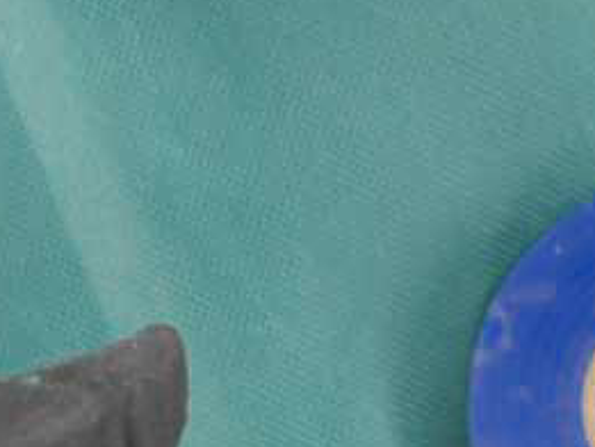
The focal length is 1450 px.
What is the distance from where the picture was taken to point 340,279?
25.8cm

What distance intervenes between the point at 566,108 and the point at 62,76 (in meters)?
0.089

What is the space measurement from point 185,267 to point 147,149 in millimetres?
22

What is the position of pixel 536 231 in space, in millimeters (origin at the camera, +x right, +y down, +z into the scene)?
(42, 1, 254)

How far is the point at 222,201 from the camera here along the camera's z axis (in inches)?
10.26

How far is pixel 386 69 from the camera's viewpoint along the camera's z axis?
25.7cm

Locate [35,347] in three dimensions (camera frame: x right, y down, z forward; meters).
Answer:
(-0.047, 0.022, 0.265)

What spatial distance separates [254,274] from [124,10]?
0.052 meters

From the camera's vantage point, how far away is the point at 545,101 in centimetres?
25.4

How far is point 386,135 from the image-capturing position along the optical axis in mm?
257

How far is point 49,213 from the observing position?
26.4cm

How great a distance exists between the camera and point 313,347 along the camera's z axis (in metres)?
0.259

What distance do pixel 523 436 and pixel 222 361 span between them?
2.24 inches

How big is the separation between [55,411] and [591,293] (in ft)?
0.415

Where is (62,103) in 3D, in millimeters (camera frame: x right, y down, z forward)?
(-41, -21, 264)

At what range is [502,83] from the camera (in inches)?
10.03

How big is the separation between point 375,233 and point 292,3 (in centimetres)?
4.3

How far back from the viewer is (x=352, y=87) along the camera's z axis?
0.258 m
